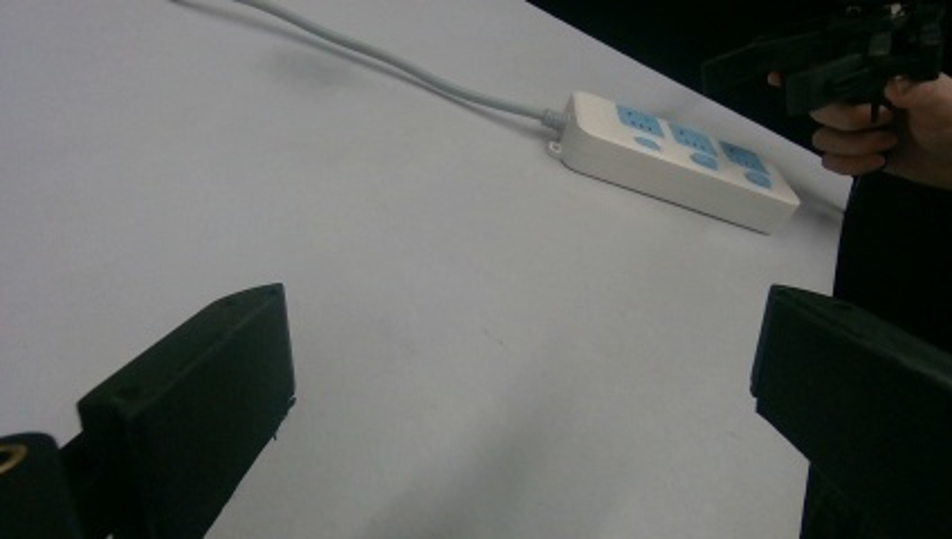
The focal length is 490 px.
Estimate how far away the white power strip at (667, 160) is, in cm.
33.7
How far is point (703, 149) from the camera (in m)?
0.341
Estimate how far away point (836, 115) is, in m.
0.347
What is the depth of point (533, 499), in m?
0.158
